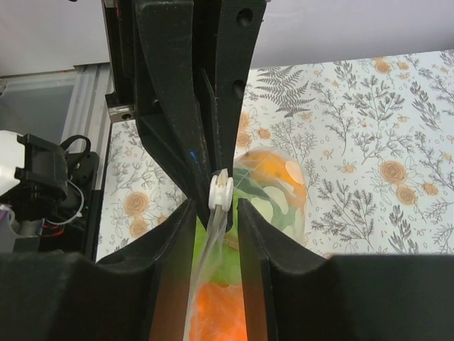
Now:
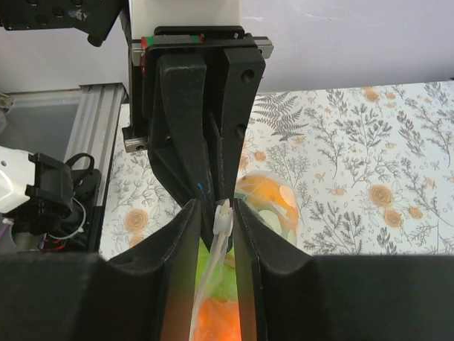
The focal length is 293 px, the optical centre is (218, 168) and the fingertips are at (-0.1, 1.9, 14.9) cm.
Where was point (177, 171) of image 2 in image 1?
[167, 140]
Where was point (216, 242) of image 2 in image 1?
[213, 219]
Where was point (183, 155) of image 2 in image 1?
[172, 118]
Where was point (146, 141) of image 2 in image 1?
[133, 108]
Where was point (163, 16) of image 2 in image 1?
out of view
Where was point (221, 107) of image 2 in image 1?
[214, 58]
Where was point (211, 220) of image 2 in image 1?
[207, 193]
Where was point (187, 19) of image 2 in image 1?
out of view
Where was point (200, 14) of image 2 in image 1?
out of view
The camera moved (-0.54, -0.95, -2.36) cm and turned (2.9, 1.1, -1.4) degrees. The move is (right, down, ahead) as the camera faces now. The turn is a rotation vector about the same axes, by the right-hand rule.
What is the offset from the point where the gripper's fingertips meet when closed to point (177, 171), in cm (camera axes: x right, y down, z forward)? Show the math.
Match in image 1: (167, 140)
Lens distortion: small
With the camera's turn undone = (167, 140) rotated by (-2.9, -1.1, 1.4) degrees = (162, 154)
Parallax in y = 154 - 171 = -17 px
Pixels from centre = 154 - 168 = -14 px
Depth = (focal length * move down - pixels from centre * move ahead) / parallax = (293 * (-0.95) - (-14) * (-2.36)) / (-17) = (-278.35 - 33.04) / (-17) = -311.39 / (-17) = 18.3 cm
Right of the camera = (x - centre x) * depth / focal length = (177 - 218) * 18.3 / 293 = -2.6 cm
Down from the camera = (y - centre y) * depth / focal length = (171 - 168) * 18.3 / 293 = 0.2 cm
From the fingertips = (right, down, depth) - fingertips = (-2.6, 0.2, 18.3) - (-0.1, 1.9, 14.9) = (-2.5, -1.7, 3.4) cm
Between the fingers? no
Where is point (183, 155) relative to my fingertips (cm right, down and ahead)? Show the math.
Match in image 1: (172, 118)
Lens distortion: small
With the camera's turn undone = (172, 118) rotated by (-2.9, -1.1, 1.4) degrees = (168, 132)
Parallax in y = 132 - 155 = -23 px
Pixels from centre = 132 - 168 = -36 px
Depth = (focal length * move down - pixels from centre * move ahead) / parallax = (293 * (-0.95) - (-36) * (-2.36)) / (-23) = (-278.35 - 84.96) / (-23) = -363.31 / (-23) = 15.8 cm
Right of the camera = (x - centre x) * depth / focal length = (183 - 218) * 15.8 / 293 = -1.9 cm
Down from the camera = (y - centre y) * depth / focal length = (155 - 168) * 15.8 / 293 = -0.7 cm
From the fingertips = (right, down, depth) - fingertips = (-1.9, -0.7, 15.8) - (-0.1, 1.9, 14.9) = (-1.8, -2.6, 0.9) cm
Between the fingers? no
